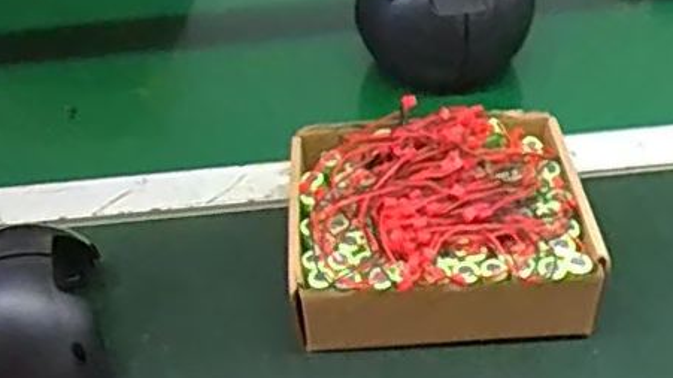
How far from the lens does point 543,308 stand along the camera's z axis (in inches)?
18.03

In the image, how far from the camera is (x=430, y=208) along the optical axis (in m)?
0.468

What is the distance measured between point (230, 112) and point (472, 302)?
1.534 ft

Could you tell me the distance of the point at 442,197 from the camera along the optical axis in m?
0.472

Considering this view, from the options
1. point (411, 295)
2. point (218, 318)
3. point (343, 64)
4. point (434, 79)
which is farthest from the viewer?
point (343, 64)

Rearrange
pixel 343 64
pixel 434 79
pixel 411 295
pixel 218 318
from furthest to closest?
pixel 343 64
pixel 434 79
pixel 218 318
pixel 411 295

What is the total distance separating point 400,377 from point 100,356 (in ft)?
0.538

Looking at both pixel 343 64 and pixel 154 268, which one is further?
pixel 343 64

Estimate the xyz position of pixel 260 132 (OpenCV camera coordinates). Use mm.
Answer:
(-80, -59, 893)

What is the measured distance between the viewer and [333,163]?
1.688ft

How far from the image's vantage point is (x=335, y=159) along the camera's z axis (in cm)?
51.7

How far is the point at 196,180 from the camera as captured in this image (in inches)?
22.95

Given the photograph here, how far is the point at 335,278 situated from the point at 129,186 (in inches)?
7.80

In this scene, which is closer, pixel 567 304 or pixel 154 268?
pixel 567 304

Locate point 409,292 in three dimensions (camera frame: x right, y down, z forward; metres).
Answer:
(0.038, 0.053, 0.447)

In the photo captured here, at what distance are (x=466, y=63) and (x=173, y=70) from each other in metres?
0.293

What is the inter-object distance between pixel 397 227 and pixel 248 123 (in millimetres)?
444

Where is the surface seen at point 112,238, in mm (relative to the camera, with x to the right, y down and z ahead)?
(-148, 33, 559)

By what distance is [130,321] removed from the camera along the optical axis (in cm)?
50.5

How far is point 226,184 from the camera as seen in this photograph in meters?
0.579

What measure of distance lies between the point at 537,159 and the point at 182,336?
0.230 meters

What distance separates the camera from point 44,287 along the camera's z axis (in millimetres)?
452
